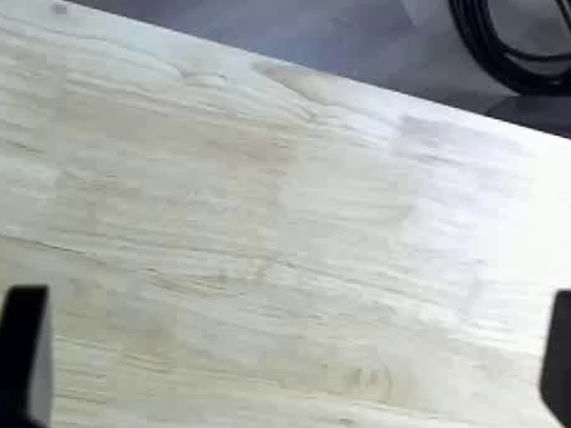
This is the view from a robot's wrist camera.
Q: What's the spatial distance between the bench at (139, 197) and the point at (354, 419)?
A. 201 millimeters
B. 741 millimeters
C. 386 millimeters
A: A
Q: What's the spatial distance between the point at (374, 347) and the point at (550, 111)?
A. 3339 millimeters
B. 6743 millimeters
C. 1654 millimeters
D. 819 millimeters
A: D
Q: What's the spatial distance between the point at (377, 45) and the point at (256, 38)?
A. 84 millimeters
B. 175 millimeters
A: B
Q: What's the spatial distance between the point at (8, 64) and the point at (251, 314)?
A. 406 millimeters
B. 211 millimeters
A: B
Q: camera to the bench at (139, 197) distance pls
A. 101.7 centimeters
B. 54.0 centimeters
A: B
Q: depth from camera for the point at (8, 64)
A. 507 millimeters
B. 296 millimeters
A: A
